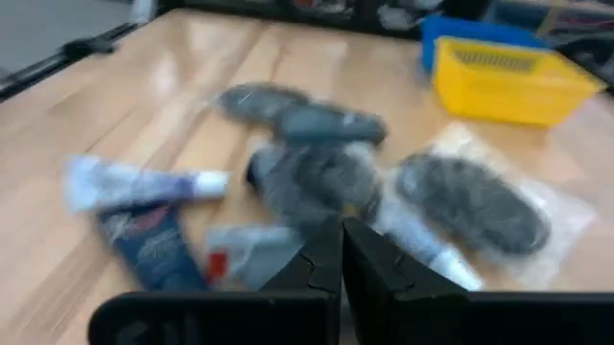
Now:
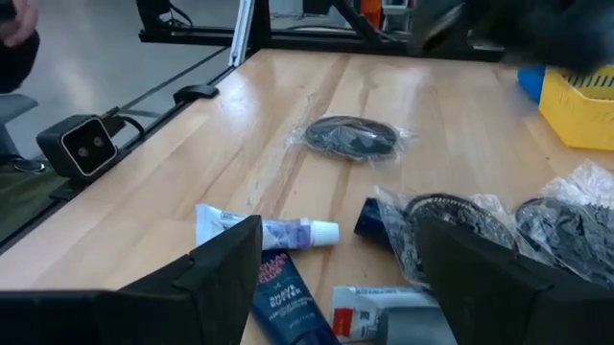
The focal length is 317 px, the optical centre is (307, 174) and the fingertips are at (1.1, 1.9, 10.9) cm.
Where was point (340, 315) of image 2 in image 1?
[216, 259]
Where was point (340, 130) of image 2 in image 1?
[245, 93]
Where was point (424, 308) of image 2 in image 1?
[286, 246]
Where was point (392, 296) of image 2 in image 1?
[264, 239]
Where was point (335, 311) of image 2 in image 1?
[211, 256]
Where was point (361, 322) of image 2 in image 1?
[236, 262]
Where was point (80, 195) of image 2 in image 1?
out of view
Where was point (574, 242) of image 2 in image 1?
[438, 187]
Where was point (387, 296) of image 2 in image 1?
[259, 239]
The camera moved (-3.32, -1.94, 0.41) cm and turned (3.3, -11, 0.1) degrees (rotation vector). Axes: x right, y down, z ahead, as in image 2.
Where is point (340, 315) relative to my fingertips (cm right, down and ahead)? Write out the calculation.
In image 1: (216, 259)
Lens distortion: small
With the camera's turn undone = (216, 259) rotated by (-3.3, 11, -0.1) degrees = (278, 276)
Parallax in x = 278 − 340 = -62 px
Pixels from centre = 278 − 307 = -29 px
Depth = (focal length × move right − pixels from centre × move ahead) ÷ parallax = (317 × (-3.32) − (-29) × 0.41) ÷ (-62) = (-1052.44 − (-11.89)) ÷ (-62) = -1040.55 ÷ (-62) = 16.8 cm
Right of the camera = (x − centre x) × depth ÷ focal length = (340 − 307) × 16.8 ÷ 317 = 1.7 cm
Down from the camera = (y − centre y) × depth ÷ focal length = (315 − 174) × 16.8 ÷ 317 = 7.5 cm
Offset = (right, down, depth) − fingertips = (1.7, 7.5, 16.8) − (1.1, 1.9, 10.9) = (0.6, 5.6, 5.9) cm
Between the fingers? no
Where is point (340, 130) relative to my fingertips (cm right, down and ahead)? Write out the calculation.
In image 1: (245, 93)
Lens distortion: small
With the camera's turn undone = (245, 93) rotated by (-3.3, 11, -0.1) degrees = (307, 114)
Parallax in x = 307 − 340 = -33 px
Pixels from centre = 307 − 307 = 0 px
Depth = (focal length × move right − pixels from centre × move ahead) ÷ parallax = (317 × (-3.32) − 0 × 0.41) ÷ (-33) = (-1052.44 − 0) ÷ (-33) = -1052.44 ÷ (-33) = 31.9 cm
Right of the camera = (x − centre x) × depth ÷ focal length = (340 − 307) × 31.9 ÷ 317 = 3.3 cm
Down from the camera = (y − centre y) × depth ÷ focal length = (130 − 174) × 31.9 ÷ 317 = -4.4 cm
Offset = (right, down, depth) − fingertips = (3.3, -4.4, 31.9) − (1.1, 1.9, 10.9) = (2.2, -6.3, 21.0) cm
Between the fingers? no
